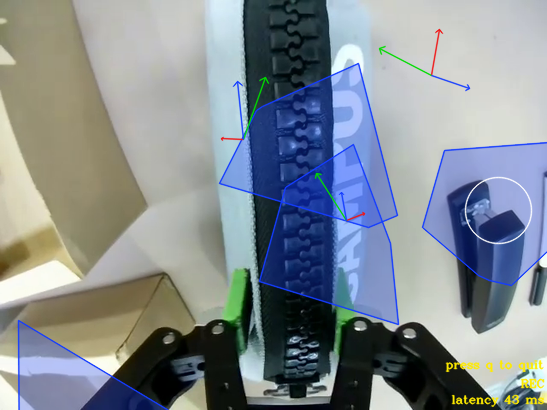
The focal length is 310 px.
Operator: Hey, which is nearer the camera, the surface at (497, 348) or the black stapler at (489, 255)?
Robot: the black stapler at (489, 255)
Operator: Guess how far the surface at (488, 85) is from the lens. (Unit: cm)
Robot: ~16 centimetres
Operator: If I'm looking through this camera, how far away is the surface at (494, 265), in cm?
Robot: ~15 centimetres
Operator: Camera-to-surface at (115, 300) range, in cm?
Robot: ~20 centimetres
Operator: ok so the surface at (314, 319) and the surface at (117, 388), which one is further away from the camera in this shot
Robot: the surface at (314, 319)
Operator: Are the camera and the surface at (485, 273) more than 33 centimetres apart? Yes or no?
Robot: no
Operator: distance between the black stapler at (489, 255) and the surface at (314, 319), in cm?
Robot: ~12 centimetres
